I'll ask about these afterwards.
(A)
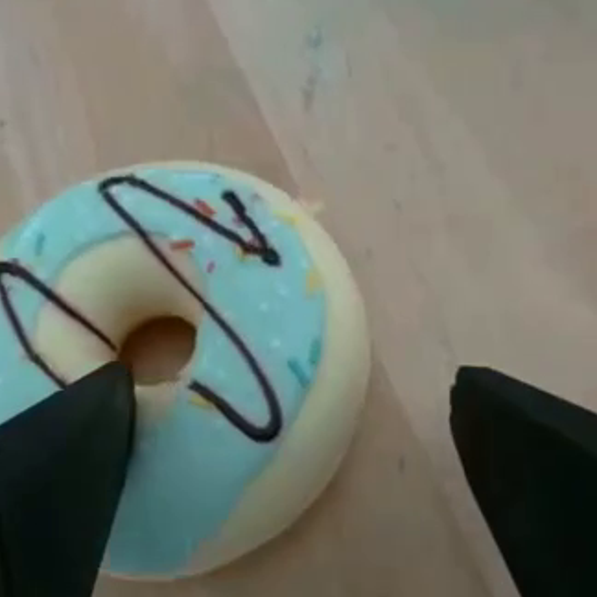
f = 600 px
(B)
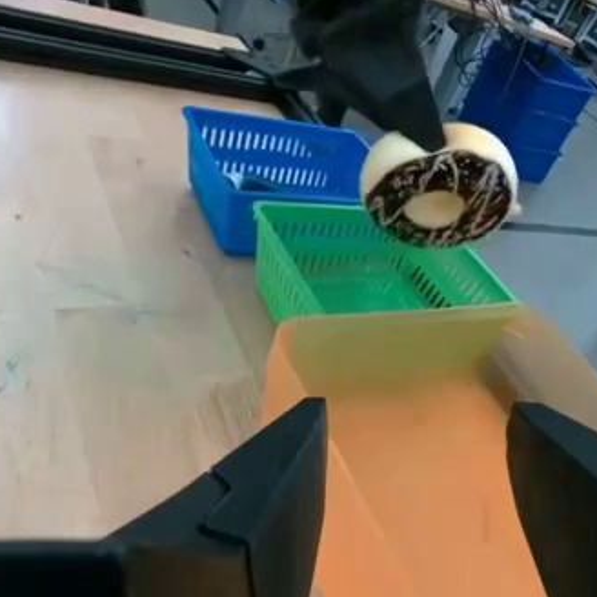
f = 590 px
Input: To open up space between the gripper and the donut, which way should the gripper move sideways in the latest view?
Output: left
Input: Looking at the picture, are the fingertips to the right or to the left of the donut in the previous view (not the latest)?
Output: right
